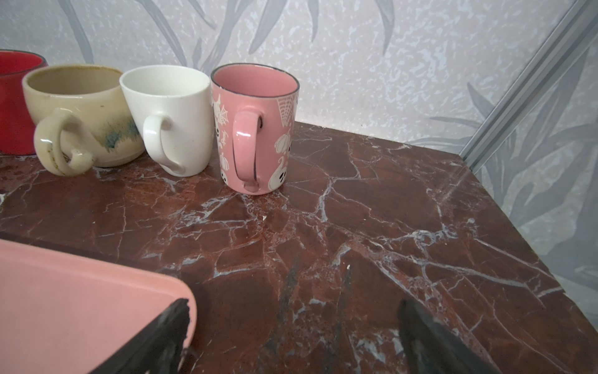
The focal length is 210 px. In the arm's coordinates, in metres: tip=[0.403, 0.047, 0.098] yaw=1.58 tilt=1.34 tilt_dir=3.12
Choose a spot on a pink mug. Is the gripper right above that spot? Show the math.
Pink mug: pixel (255, 129)
Where the gripper would land: (276, 363)
Error right in the image ≈ -0.034 m
Error up in the image ≈ 0.114 m
Image right, in the arm's axes = (cos(yaw), sin(yaw)) = (cos(1.58), sin(1.58)) = (-0.009, 1.000)
Image up, in the arm's axes = (-sin(yaw), cos(yaw)) = (-1.000, -0.009)
Move = error right × image right + error up × image up = -0.034 × (-0.009, 1.000) + 0.114 × (-1.000, -0.009) = (-0.114, -0.035) m
Target = tip + move = (0.403, 0.047) + (-0.114, -0.035) = (0.289, 0.012) m
Distance to move = √((-0.114)² + (-0.035)²) = 0.119 m
Lined up (within 0.02 m)? 0.119 ≥ 0.02, so no
